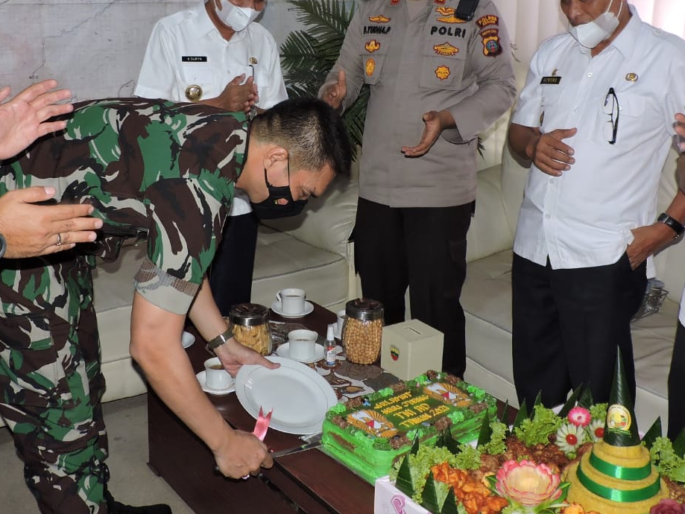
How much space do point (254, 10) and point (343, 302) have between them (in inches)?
52.4

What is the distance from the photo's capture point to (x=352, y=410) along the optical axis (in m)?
1.76

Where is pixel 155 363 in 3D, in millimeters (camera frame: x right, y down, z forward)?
(-354, 199, 1505)

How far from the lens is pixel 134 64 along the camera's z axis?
11.7ft

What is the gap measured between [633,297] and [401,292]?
854 mm

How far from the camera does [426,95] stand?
2.61 m

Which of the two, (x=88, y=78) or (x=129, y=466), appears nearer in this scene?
(x=129, y=466)

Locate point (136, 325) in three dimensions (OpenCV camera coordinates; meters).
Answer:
(-0.39, 0.13, 1.49)

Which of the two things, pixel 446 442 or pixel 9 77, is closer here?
pixel 446 442

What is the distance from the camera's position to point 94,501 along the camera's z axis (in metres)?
1.99

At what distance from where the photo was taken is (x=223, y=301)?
280 cm

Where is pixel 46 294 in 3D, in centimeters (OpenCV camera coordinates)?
(-68, 9, 179)

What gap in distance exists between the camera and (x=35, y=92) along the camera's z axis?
1601mm

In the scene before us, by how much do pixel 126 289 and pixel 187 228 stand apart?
1.57 m

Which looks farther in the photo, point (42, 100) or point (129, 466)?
point (129, 466)

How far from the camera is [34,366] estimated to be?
1.83m

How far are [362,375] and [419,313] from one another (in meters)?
0.73

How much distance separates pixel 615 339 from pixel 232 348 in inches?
39.4

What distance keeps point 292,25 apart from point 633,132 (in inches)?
92.0

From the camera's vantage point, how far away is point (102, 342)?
277 centimetres

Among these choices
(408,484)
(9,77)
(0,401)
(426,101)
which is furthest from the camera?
(9,77)

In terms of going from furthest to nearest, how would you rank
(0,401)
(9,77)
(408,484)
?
(9,77) → (0,401) → (408,484)

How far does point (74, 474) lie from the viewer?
6.40 feet
